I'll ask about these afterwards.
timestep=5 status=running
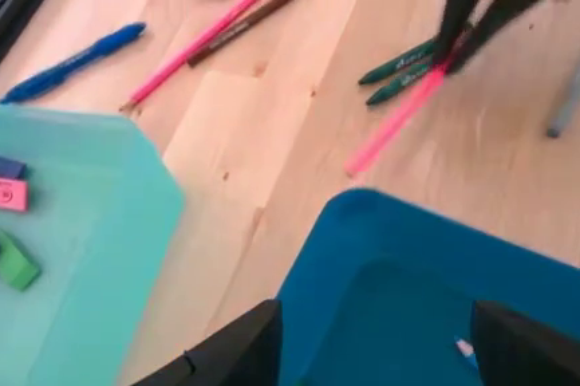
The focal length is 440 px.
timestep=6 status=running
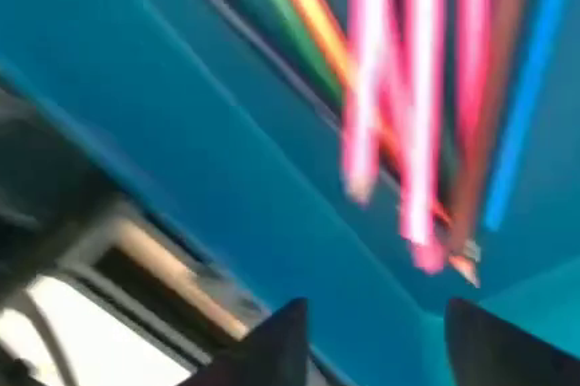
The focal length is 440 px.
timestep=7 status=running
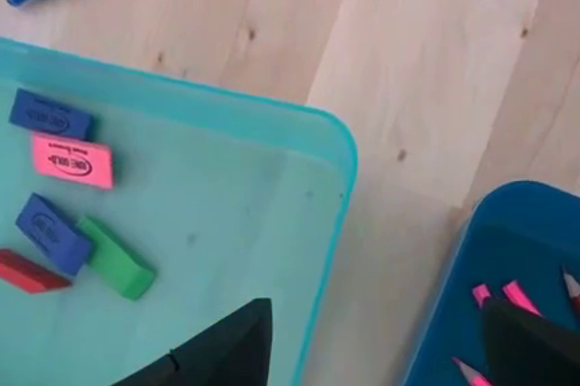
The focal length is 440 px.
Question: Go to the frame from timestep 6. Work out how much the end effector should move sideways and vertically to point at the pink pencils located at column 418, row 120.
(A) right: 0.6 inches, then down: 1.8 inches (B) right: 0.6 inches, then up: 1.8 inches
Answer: (B)

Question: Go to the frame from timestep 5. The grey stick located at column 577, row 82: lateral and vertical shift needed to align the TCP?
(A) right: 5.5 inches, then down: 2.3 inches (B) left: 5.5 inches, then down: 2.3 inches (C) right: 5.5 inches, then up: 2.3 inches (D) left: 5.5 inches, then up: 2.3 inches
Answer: (C)

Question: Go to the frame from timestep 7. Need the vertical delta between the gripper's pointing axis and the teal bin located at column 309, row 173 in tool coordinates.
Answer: up: 0.5 inches

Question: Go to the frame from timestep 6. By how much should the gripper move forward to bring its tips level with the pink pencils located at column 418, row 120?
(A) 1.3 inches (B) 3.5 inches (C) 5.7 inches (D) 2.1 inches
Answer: (D)

